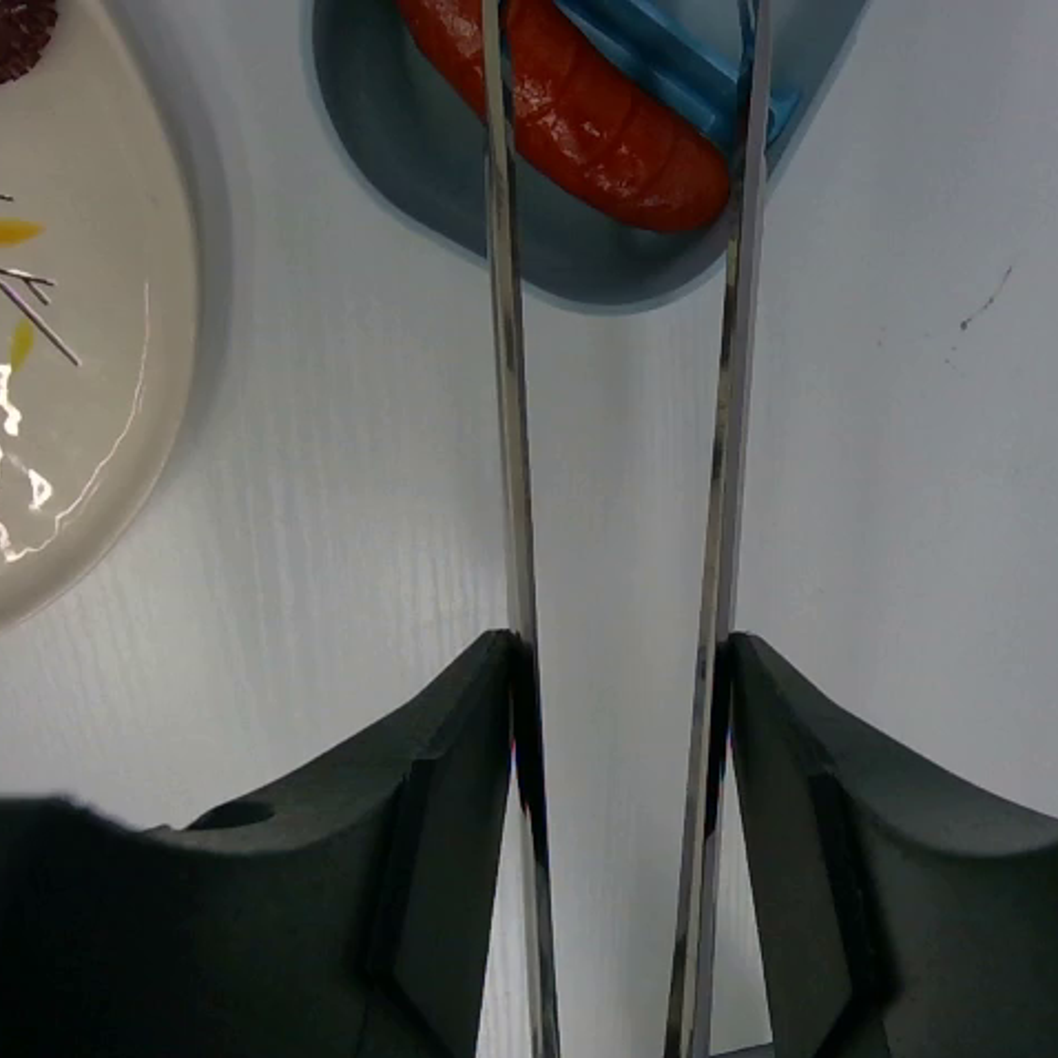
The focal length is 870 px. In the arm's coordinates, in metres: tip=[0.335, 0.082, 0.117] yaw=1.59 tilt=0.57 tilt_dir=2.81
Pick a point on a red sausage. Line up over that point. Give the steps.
Red sausage: at (600, 138)
Going straight down, the gripper lands at: (543, 487)
Gap right in the picture: about 0.013 m
Gap up in the picture: about 0.089 m
Picture right, in the arm's axes = (cos(yaw), sin(yaw)) = (cos(1.59), sin(1.59)) = (-0.019, 1.000)
Picture up, in the arm's axes = (-sin(yaw), cos(yaw)) = (-1.000, -0.019)
Move = gap right * picture right + gap up * picture up = 0.013 * (-0.019, 1.000) + 0.089 * (-1.000, -0.019) = (-0.089, 0.011) m
Target = tip + move = (0.335, 0.082) + (-0.089, 0.011) = (0.246, 0.093) m
Length of the move = sqrt((-0.089)^2 + 0.011^2) = 0.090 m
Already lined up (within 0.02 m)? 0.090 >= 0.02, so no
